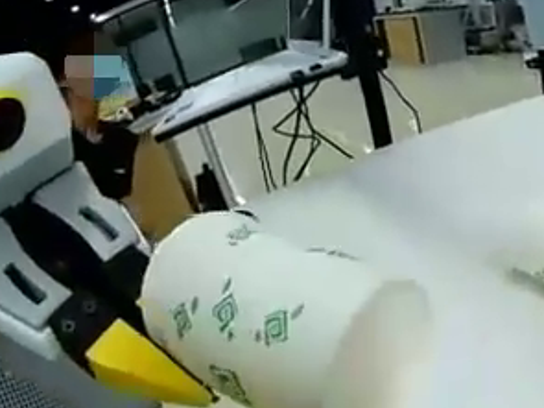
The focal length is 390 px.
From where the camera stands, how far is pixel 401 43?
172.19 inches

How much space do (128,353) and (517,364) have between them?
0.231 meters

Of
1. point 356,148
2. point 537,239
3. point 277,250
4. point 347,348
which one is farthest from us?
point 356,148

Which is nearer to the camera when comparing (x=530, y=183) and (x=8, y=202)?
(x=8, y=202)

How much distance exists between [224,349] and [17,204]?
0.128 m

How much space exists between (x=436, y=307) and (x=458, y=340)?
39 millimetres

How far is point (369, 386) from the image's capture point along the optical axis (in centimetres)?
9.1

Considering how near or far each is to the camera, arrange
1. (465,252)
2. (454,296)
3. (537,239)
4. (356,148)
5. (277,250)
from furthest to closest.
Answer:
(356,148), (465,252), (454,296), (537,239), (277,250)

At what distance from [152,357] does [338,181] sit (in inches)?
16.39

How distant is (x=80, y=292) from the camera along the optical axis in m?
0.142

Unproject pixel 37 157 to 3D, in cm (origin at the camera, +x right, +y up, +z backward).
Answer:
(-10.7, 2.3, -15.4)

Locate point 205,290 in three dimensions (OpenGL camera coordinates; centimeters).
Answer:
(-2.1, -2.7, -11.7)

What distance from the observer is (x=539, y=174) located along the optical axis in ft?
1.265

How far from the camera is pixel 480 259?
0.301 metres

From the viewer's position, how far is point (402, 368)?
9.8 centimetres

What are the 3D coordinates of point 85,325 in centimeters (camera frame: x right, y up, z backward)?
(-7.3, -4.4, -13.2)

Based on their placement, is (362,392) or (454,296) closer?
(362,392)

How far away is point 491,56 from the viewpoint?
4034 mm

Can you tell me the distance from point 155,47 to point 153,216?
439.1 cm

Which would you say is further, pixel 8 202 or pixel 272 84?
pixel 272 84

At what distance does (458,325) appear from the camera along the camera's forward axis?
0.249 meters

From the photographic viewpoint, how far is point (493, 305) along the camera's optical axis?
25.2 cm

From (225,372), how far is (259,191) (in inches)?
86.45
